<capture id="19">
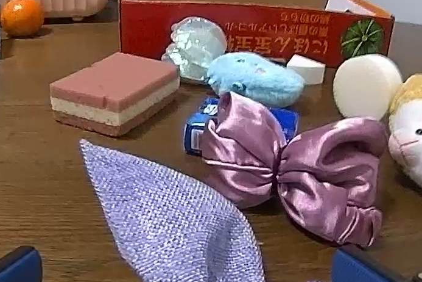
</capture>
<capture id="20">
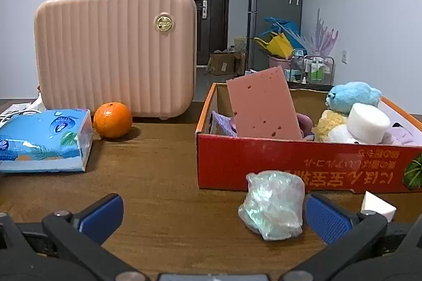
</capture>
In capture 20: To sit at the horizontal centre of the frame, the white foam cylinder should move left.
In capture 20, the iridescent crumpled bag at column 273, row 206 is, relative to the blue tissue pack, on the right.
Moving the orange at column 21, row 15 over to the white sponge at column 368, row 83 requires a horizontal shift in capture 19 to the right.
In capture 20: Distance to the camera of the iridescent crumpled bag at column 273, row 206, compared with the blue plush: closer.
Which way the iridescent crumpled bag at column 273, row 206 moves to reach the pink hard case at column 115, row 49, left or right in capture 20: left.
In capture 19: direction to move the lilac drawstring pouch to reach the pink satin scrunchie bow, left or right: right
